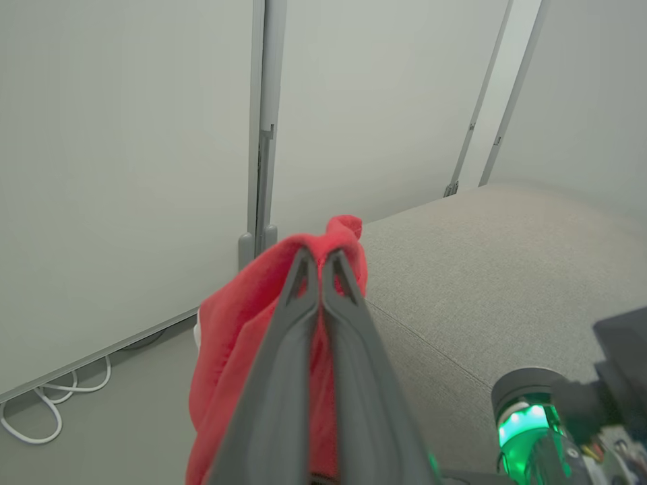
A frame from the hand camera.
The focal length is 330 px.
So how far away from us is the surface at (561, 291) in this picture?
Approx. 20.1 inches
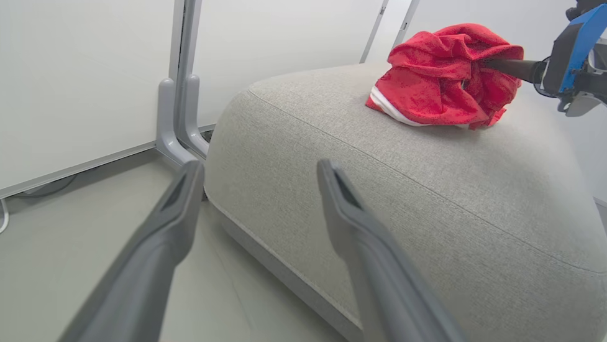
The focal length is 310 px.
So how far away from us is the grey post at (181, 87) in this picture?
Approx. 28.2 inches
